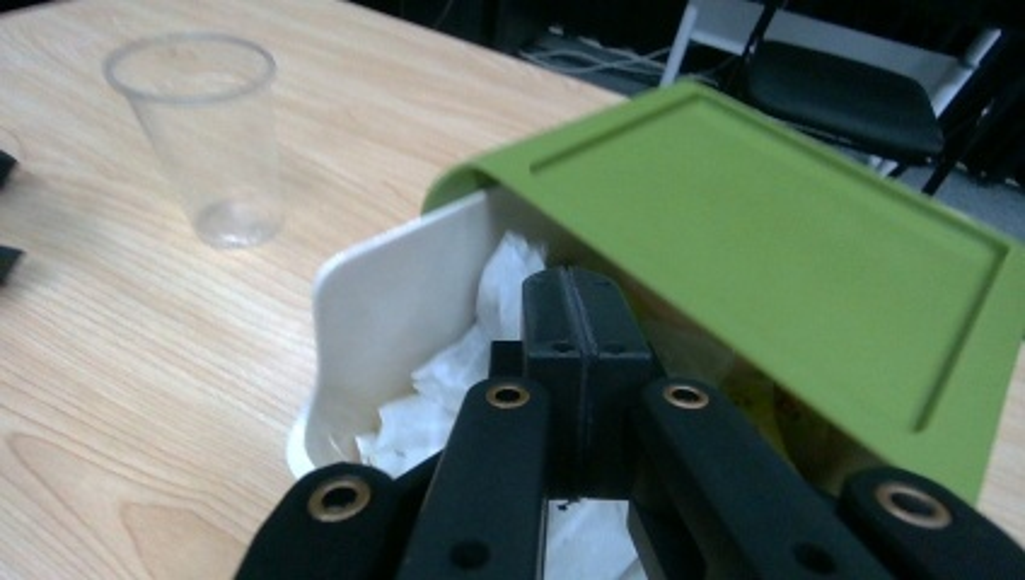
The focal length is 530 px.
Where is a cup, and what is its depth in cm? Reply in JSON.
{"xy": [194, 78], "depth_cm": 27.0}
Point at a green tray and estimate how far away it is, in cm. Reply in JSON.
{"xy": [844, 281], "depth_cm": 14.9}
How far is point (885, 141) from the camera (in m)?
0.962
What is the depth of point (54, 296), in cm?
25.5
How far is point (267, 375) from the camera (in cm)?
24.1
